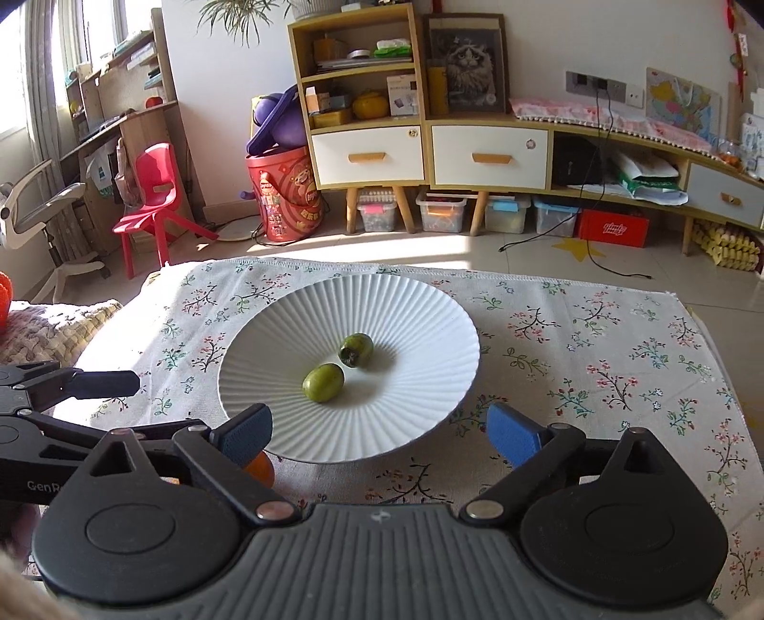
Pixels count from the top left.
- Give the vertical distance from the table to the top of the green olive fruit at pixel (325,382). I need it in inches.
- 1.2 inches
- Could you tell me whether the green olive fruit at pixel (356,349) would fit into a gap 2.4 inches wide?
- Yes
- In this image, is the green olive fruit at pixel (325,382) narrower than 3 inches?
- Yes
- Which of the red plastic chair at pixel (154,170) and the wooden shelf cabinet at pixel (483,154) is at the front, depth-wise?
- The wooden shelf cabinet
